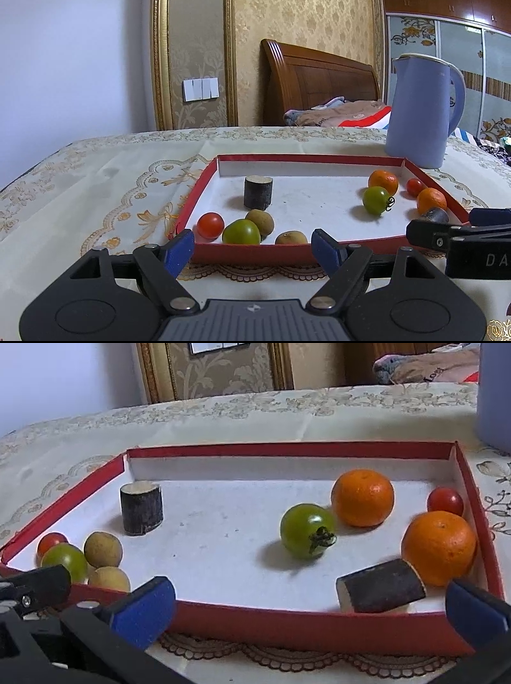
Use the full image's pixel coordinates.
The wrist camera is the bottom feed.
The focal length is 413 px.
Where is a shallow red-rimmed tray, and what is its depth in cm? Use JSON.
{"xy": [299, 449], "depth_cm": 35.0}
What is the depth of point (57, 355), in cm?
85.0
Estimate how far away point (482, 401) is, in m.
0.405
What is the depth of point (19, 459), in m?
0.533
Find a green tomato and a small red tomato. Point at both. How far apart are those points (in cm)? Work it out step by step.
Green tomato: pixel (307, 529), depth ~ 24.3 cm
Small red tomato: pixel (444, 500), depth ~ 26.5 cm
Gap in the image plane ~ 9.2 cm
Depth gap = 26.5 - 24.3 = 2.2 cm
Total distance = sqrt(gap in the image plane**2 + depth gap**2) = sqrt(9.2**2 + 2.2**2) = 9.5 cm
